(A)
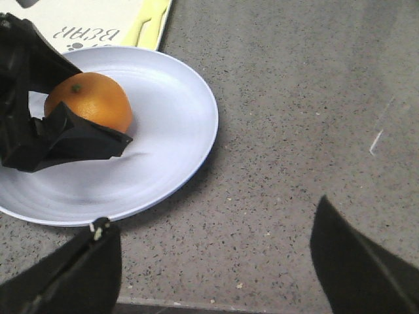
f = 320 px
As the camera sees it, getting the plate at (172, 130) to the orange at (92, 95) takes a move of 6.0 cm to the left, 2.6 cm up and 5.6 cm back.
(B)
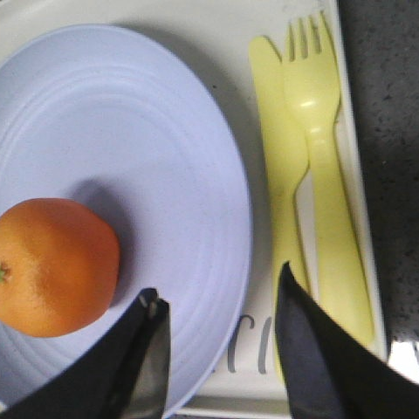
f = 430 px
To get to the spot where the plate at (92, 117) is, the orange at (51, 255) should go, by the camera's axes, 0.1 cm to the right, 7.7 cm up and 6.5 cm forward.
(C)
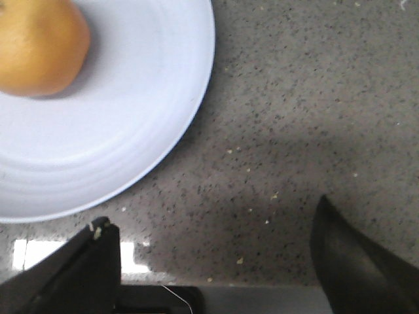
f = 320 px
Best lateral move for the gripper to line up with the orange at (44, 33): left.
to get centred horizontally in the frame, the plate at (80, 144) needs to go right.
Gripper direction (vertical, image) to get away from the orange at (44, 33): down.
